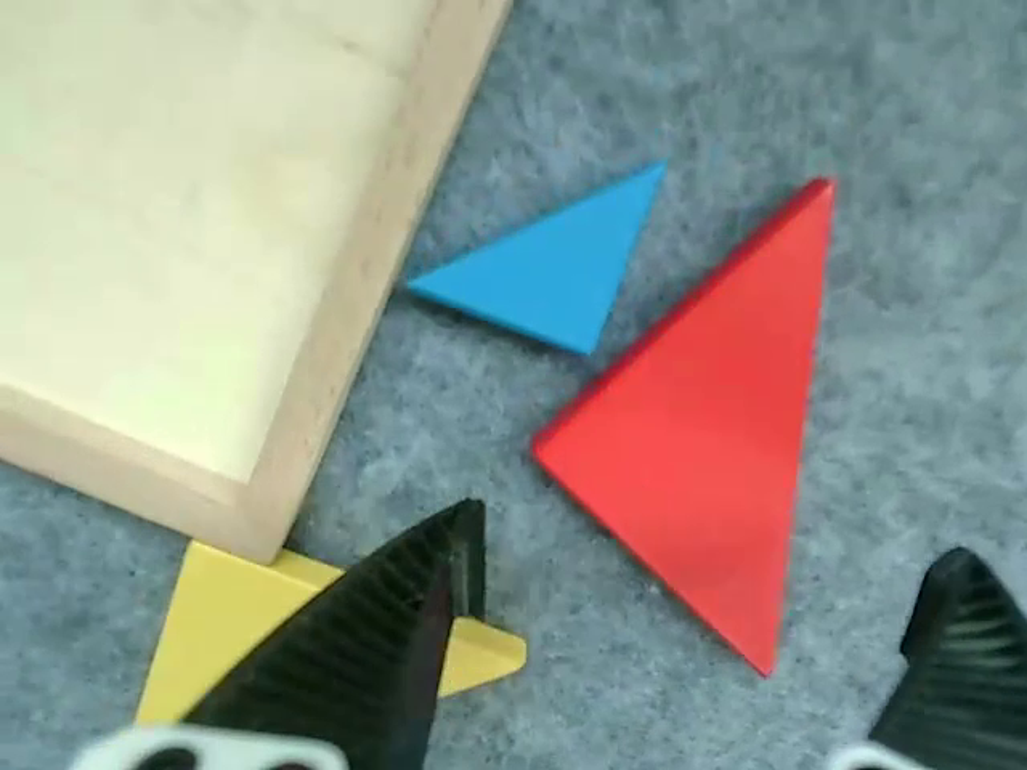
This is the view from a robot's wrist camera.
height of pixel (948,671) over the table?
0.060 metres
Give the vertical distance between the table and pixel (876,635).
0.000 metres
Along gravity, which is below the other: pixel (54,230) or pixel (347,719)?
pixel (54,230)
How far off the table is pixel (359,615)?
0.049 metres
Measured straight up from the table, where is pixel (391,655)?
0.055 metres
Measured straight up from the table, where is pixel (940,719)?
0.066 metres
